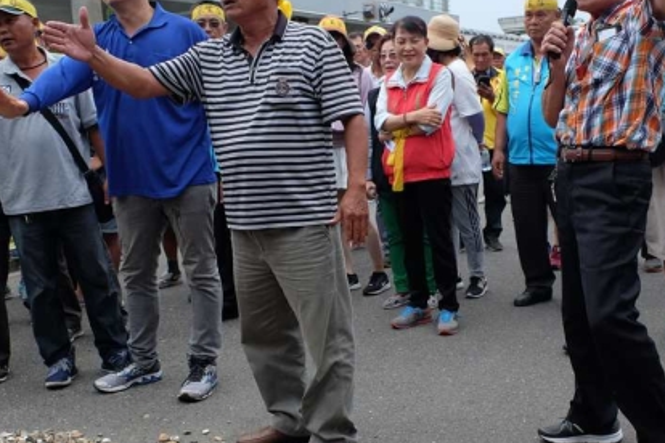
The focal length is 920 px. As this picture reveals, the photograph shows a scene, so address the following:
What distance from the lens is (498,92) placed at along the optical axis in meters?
6.83

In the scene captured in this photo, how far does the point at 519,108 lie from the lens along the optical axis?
637 cm

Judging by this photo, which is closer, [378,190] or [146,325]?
[146,325]

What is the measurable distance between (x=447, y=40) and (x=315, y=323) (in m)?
3.67

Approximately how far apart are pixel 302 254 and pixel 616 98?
1.39 m

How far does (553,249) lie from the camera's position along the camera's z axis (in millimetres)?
8240

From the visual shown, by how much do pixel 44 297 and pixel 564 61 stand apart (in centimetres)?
345

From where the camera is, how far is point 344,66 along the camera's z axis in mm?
3779

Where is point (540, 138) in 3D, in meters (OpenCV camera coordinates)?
(1.43, -0.57, 6.27)

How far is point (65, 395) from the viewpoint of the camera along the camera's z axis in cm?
535

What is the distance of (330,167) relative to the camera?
389cm

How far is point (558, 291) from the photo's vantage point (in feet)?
22.7

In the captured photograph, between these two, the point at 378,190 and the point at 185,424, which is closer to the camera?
the point at 185,424

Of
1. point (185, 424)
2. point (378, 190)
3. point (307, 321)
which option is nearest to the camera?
point (307, 321)

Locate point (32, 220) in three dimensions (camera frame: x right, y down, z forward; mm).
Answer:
(-1744, -2, 5481)

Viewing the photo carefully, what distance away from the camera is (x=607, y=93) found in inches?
133

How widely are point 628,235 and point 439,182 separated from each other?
2781 mm

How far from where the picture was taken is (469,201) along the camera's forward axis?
682 cm

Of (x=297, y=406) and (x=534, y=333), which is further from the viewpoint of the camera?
(x=534, y=333)

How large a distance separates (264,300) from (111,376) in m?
1.71

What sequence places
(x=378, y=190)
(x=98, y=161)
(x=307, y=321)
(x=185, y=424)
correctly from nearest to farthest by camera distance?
1. (x=307, y=321)
2. (x=185, y=424)
3. (x=98, y=161)
4. (x=378, y=190)

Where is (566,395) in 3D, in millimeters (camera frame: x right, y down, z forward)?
(1193, 889, 4610)

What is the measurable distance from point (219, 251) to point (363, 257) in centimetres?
244
